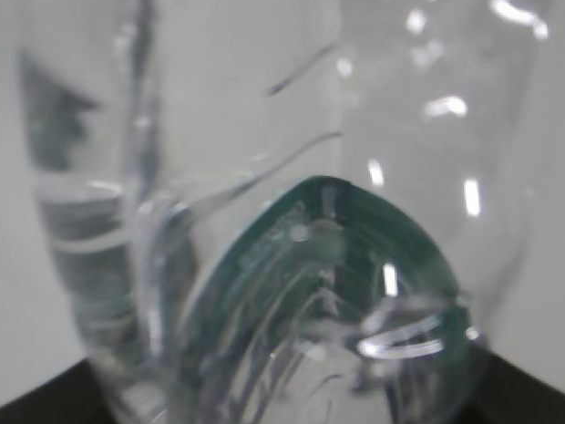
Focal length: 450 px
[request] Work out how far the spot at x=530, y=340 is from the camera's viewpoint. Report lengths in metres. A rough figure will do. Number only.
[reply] 0.30
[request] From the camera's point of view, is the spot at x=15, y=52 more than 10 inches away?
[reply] Yes.
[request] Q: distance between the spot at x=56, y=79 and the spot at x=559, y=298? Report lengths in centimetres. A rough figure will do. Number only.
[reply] 36
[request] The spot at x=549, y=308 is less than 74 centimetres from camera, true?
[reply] Yes.
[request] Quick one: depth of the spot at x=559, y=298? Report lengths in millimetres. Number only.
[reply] 298
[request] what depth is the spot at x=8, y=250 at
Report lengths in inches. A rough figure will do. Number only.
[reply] 14
